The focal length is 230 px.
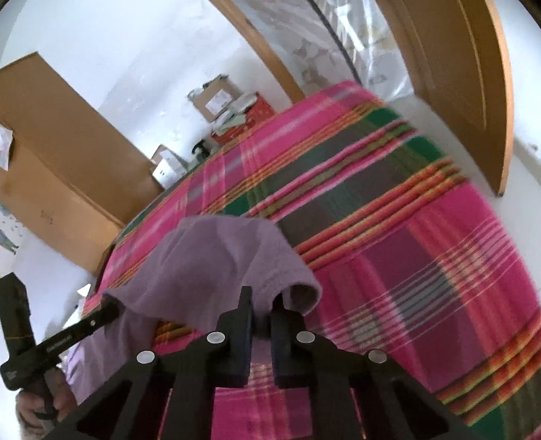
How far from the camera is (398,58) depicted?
1.114 meters

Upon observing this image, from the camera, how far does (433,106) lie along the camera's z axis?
1.034 metres

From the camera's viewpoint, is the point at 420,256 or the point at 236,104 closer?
the point at 420,256

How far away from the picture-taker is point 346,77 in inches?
49.89

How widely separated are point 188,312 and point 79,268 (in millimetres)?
1827

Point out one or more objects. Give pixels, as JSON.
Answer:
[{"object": "wooden cabinet", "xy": [49, 144]}]

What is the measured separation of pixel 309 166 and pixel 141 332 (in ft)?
0.834

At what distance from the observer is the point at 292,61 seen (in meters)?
1.198

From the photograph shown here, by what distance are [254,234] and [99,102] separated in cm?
154.8

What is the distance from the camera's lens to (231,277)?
0.547 ft

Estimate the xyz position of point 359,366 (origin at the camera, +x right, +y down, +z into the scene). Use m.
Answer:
(0.031, 0.049, 0.062)

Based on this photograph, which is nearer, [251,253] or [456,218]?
[456,218]

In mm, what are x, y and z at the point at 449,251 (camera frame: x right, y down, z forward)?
(105, 17, 103)

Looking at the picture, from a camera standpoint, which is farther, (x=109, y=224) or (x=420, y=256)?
(x=109, y=224)

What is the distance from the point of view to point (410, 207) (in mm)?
136

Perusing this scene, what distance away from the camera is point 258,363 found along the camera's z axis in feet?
0.431

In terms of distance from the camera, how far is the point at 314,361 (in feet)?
0.203

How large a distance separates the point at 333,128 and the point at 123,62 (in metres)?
1.345
